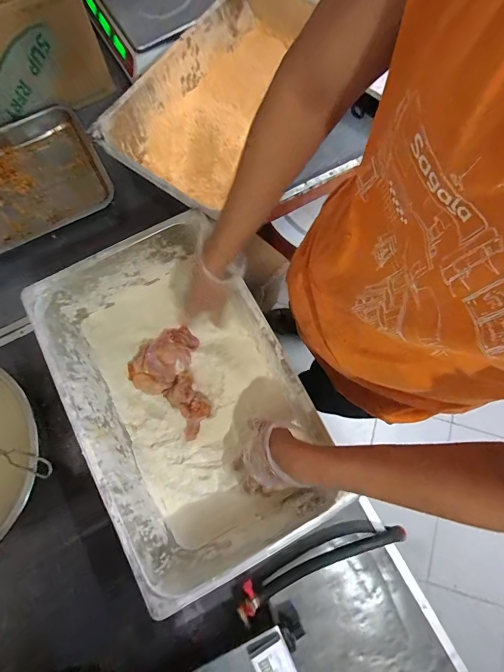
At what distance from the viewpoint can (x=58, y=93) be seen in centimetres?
77.1

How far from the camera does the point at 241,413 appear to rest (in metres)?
0.639

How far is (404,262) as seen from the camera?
336 millimetres

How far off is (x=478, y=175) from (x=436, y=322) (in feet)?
0.393

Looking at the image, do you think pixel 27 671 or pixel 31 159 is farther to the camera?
pixel 31 159

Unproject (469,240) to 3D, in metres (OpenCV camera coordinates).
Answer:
(0.160, -0.071, 0.258)

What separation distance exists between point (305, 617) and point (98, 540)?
15.30 inches

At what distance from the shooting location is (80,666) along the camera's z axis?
21.07 inches

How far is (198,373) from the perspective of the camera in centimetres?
66.6

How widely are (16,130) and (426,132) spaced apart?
34.91 inches

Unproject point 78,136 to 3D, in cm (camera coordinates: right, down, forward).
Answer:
(-38.9, -44.6, 78.6)

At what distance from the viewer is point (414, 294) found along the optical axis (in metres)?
0.325

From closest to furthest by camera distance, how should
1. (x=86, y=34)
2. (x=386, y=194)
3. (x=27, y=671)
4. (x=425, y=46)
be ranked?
(x=425, y=46), (x=386, y=194), (x=27, y=671), (x=86, y=34)

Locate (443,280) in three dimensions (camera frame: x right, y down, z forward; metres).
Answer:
(0.156, -0.045, 0.287)

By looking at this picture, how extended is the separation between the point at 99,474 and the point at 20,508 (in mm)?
138

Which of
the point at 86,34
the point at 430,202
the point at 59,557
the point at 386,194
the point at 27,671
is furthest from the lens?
the point at 86,34

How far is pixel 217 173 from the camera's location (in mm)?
741

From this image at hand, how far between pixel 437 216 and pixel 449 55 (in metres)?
0.107

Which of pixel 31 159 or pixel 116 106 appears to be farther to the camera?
pixel 31 159

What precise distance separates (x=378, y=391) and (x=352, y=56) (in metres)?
0.404

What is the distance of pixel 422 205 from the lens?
293 mm

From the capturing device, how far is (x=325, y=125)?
15.48 inches

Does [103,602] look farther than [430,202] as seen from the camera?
Yes
